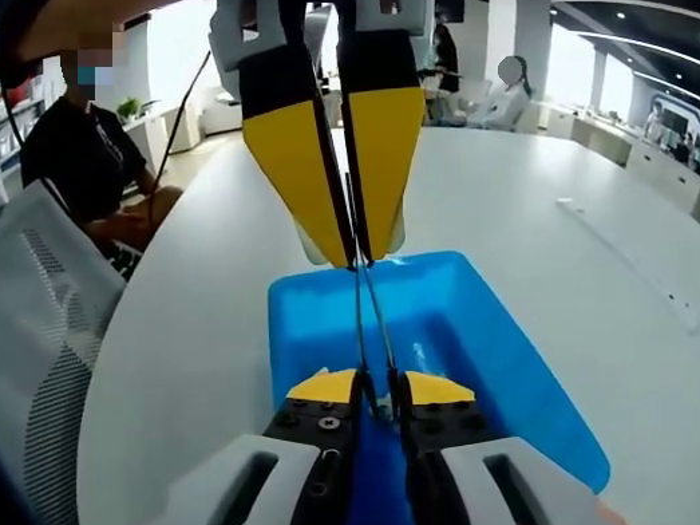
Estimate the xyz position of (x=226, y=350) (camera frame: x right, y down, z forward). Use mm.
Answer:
(-88, 62, 182)

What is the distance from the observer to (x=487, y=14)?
2551 millimetres

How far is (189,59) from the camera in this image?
108.75 inches

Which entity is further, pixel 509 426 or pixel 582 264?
pixel 582 264

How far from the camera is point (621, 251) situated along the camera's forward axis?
24.0 cm

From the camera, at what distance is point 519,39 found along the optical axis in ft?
7.855

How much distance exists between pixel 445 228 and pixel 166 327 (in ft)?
0.942

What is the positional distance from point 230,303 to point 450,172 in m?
0.375

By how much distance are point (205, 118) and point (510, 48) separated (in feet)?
14.776

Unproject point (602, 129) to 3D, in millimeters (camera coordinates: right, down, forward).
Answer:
(2451, -1291, 1702)

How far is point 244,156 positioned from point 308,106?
54.1 cm

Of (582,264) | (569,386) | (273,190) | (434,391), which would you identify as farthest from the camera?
(273,190)

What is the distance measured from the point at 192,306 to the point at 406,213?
0.800 ft

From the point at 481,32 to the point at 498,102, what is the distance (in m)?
2.457

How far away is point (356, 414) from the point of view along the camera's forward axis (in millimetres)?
81

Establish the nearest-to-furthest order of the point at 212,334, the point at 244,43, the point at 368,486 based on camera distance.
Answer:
1. the point at 244,43
2. the point at 368,486
3. the point at 212,334

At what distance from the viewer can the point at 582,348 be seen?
0.155 metres

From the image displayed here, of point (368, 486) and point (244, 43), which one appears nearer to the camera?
point (244, 43)

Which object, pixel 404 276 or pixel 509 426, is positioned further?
pixel 404 276

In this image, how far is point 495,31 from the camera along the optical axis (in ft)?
8.486

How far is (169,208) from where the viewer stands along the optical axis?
68.5 centimetres

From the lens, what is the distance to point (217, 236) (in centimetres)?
29.5

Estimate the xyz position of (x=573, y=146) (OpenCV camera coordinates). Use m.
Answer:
(0.753, -0.390, 0.681)
